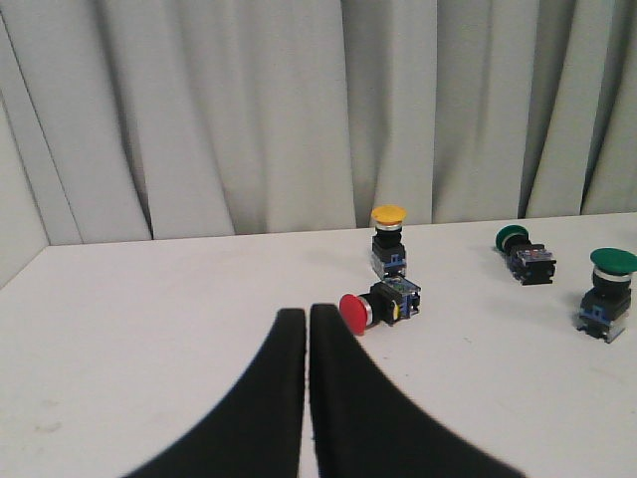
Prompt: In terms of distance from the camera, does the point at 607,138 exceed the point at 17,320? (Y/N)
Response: Y

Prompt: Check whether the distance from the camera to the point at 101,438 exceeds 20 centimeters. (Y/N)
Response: Y

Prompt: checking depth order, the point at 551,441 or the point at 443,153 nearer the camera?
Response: the point at 551,441

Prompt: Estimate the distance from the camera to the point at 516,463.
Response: 33.1 centimeters

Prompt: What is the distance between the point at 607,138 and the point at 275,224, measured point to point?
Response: 45.4 centimeters

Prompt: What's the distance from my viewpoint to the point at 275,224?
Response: 69.0 centimeters

